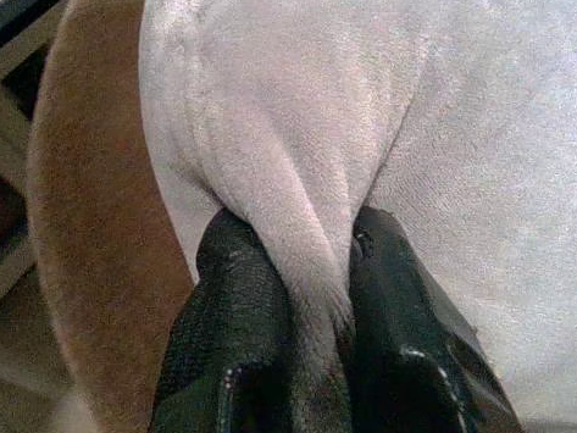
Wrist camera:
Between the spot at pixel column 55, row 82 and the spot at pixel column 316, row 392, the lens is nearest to the spot at pixel column 316, row 392.
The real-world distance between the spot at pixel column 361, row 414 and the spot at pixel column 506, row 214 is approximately 0.058 m.
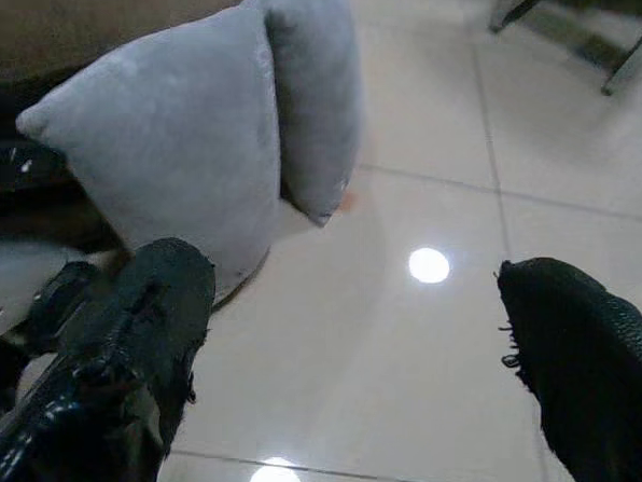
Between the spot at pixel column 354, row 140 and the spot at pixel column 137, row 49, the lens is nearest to the spot at pixel column 137, row 49.
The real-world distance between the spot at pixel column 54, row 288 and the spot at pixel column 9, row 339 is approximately 0.058 m.
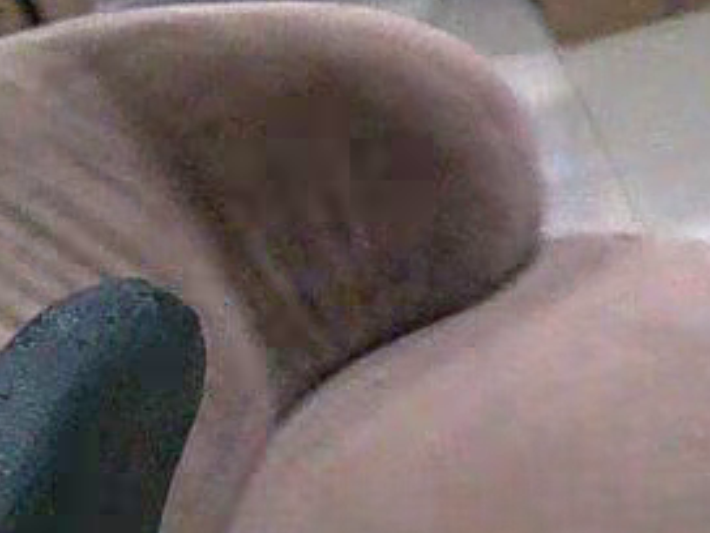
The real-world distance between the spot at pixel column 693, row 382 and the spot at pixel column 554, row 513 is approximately 0.143 m.
